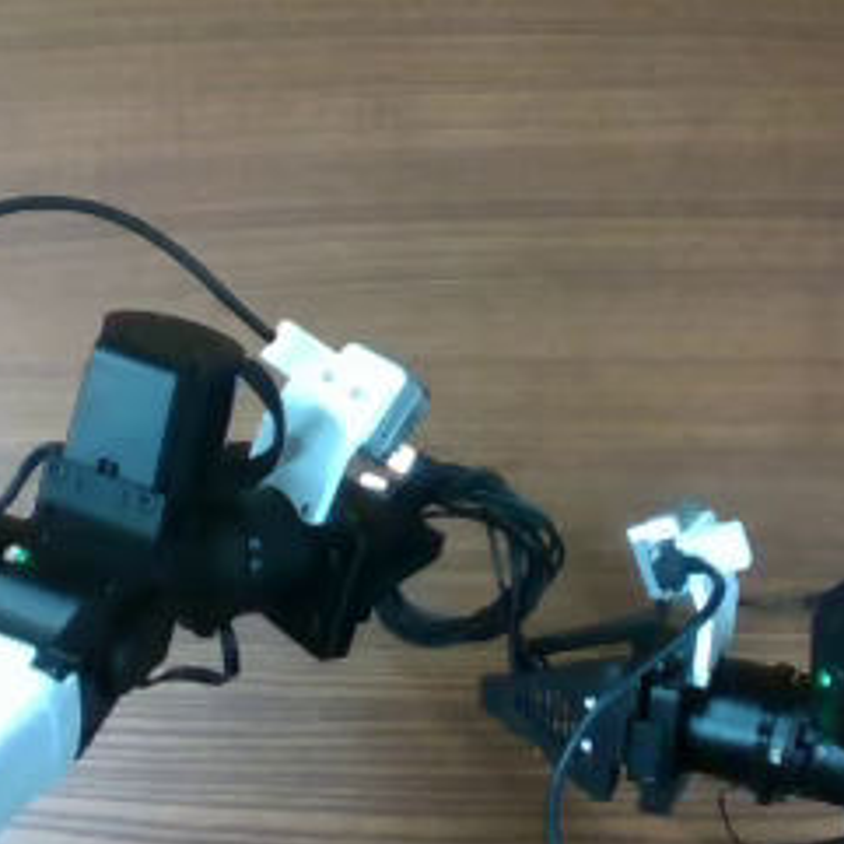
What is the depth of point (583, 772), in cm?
73.2
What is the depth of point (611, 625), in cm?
78.6
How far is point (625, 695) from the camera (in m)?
0.708
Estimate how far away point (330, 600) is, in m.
0.692
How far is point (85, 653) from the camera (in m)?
0.546
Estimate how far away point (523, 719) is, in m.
0.750
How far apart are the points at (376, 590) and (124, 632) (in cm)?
19.9
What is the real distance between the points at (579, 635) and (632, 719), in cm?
8.8
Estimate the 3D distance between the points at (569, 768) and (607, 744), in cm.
2.2
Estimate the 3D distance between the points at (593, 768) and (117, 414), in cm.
27.6
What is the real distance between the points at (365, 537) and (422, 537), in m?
0.092
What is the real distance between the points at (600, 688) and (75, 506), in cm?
24.9
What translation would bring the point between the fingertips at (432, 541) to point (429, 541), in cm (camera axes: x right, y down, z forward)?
-0.2, 0.0, -1.3
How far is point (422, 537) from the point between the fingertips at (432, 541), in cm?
2.0
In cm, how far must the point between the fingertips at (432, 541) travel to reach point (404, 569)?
2.7
